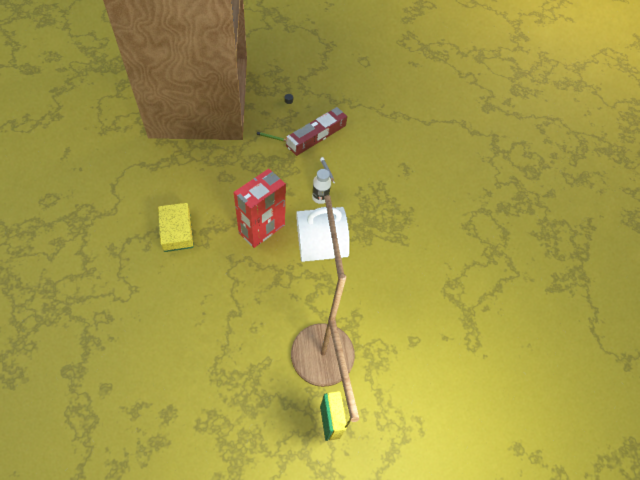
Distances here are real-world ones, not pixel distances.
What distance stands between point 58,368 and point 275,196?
0.56 metres

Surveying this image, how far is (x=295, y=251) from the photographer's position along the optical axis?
45.52 inches

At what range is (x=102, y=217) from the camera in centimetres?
116.5

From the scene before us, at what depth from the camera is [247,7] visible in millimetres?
1624

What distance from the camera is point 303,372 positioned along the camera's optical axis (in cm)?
99.5

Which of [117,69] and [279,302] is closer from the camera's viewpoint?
[279,302]

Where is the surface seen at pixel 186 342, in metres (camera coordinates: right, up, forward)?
(-0.280, -0.215, 1.023)

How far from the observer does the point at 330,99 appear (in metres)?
1.43

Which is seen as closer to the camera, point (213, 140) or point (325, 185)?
point (325, 185)

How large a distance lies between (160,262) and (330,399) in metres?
0.53

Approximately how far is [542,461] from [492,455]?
0.10 meters

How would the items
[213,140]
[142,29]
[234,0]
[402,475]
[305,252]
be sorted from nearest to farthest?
[305,252], [402,475], [142,29], [234,0], [213,140]

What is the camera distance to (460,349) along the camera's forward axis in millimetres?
1061

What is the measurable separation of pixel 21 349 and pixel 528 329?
42.58 inches

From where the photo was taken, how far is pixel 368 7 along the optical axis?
1.67m

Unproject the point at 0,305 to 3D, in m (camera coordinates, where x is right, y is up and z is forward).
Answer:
(-0.678, -0.139, 1.034)

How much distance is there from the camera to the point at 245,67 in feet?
4.78

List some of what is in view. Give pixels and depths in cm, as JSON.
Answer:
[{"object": "sponge", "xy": [175, 227], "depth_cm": 112.1}, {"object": "box", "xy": [316, 131], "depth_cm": 130.5}]
